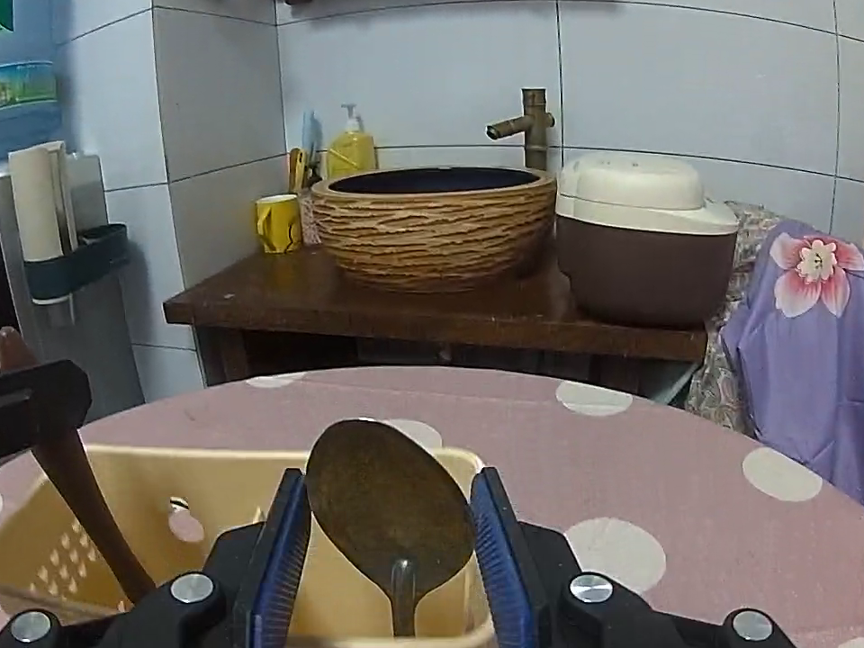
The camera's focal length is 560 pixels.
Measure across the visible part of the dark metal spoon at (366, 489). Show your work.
True span ≈ 4.5 cm
Opposite edges: (321, 435), (446, 583)
Apparent span = √((446 - 321)² + (583 - 435)²) = 194 px
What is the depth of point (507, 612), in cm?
8.4
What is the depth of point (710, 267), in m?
0.557
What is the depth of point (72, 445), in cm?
12.7
